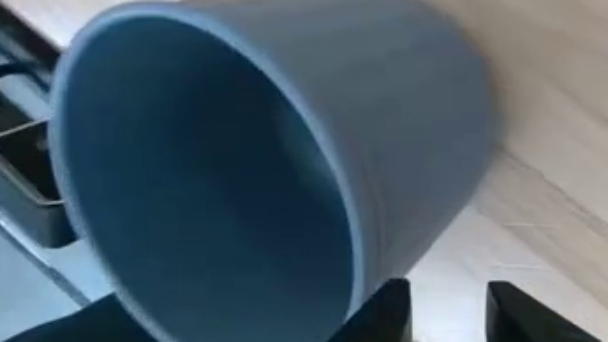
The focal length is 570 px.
In this image, which is closer: point [591, 59] or point [62, 230]?
(A) point [591, 59]
(B) point [62, 230]
-> (A)
Which is further off, point [400, 55] or point [478, 282]?
(A) point [400, 55]
(B) point [478, 282]
-> (B)
Point [591, 59] from point [478, 282], distance?
(A) 13 centimeters
(B) 6 centimeters
(C) 21 centimeters
(D) 9 centimeters
-> (D)
Point [524, 154] is how far from the camera?
(A) 30 centimeters
(B) 17 centimeters
(C) 91 centimeters
(D) 52 centimeters
-> (B)
Guess how far point [437, 274] is from the lens.
(A) 20 centimeters
(B) 11 centimeters
-> (A)
Camera distance of point [381, 27]?
(A) 8 centimeters
(B) 14 centimeters
(C) 24 centimeters
(D) 5 centimeters
-> (B)
